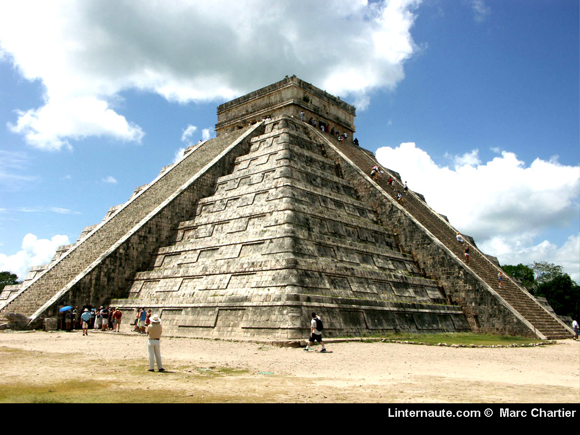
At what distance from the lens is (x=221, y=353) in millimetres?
11492

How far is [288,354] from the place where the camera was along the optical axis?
453 inches

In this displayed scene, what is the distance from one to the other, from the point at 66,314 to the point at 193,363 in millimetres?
10148

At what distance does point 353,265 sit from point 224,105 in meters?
20.1

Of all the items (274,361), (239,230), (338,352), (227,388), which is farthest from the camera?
(239,230)

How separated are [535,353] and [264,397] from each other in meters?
11.0

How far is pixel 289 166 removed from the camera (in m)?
20.3

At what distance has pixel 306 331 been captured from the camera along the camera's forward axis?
539 inches

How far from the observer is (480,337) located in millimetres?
17344

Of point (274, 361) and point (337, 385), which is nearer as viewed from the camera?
point (337, 385)

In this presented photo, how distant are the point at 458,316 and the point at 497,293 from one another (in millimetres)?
2064

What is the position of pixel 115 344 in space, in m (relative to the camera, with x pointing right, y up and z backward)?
(-4.85, -3.53, -13.27)

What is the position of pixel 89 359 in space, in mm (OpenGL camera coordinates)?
(-4088, -2888, -9695)

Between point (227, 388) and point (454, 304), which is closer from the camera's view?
point (227, 388)

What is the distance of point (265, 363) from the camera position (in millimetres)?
9914

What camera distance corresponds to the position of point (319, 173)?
2209cm

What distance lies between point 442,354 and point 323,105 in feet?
73.5

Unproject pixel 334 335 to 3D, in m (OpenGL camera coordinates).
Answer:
(1.34, -3.56, -14.34)

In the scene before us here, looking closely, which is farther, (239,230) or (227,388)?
(239,230)

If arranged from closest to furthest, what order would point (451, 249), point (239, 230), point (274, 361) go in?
point (274, 361) → point (239, 230) → point (451, 249)

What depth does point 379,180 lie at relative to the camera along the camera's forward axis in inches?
1045

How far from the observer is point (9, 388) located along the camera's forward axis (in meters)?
6.22

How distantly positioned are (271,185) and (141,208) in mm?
7911
